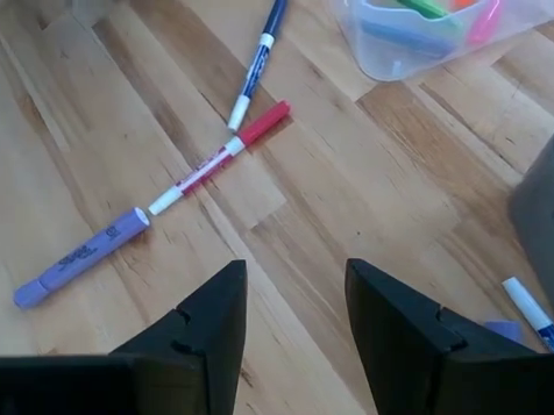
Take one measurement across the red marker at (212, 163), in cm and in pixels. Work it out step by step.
Actual size: about 13.7 cm
Endpoints: (151, 213), (287, 104)
Size in pixels = sqrt((287 - 151)^2 + (213 - 104)^2) = 174 px
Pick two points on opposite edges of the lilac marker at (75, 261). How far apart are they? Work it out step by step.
Actual size: about 12.1 cm
Endpoints: (16, 304), (144, 214)
Size in pixels = sqrt((144 - 16)^2 + (304 - 214)^2) = 156 px
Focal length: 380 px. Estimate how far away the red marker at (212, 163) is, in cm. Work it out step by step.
Distance from the camera = focal length * actual size / size in pixels = 380 * 13.7 / 174 = 29.9 cm
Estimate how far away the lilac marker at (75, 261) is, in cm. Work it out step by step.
Distance from the camera = focal length * actual size / size in pixels = 380 * 12.1 / 156 = 29.5 cm
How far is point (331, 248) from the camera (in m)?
0.263
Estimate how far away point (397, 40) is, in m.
0.294
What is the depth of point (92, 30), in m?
0.376
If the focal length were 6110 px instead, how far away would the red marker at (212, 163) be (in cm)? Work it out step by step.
Distance from the camera = focal length * actual size / size in pixels = 6110 * 13.7 / 174 = 481.1 cm
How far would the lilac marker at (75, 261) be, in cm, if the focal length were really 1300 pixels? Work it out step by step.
Distance from the camera = focal length * actual size / size in pixels = 1300 * 12.1 / 156 = 100.8 cm
